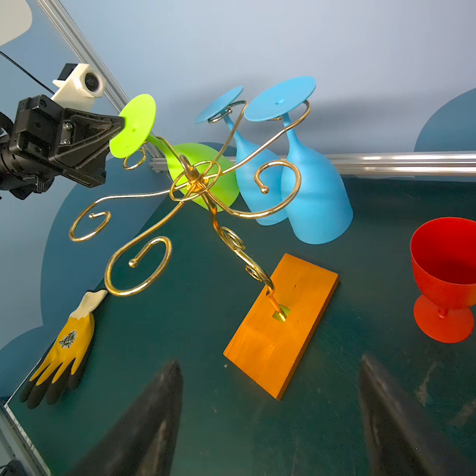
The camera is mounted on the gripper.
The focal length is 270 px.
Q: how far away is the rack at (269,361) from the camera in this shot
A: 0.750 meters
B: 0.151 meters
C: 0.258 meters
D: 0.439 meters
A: D
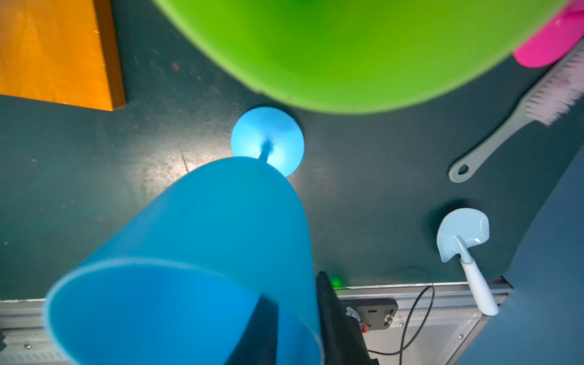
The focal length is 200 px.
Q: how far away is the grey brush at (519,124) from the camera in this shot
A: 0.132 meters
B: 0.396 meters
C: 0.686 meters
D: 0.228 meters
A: D
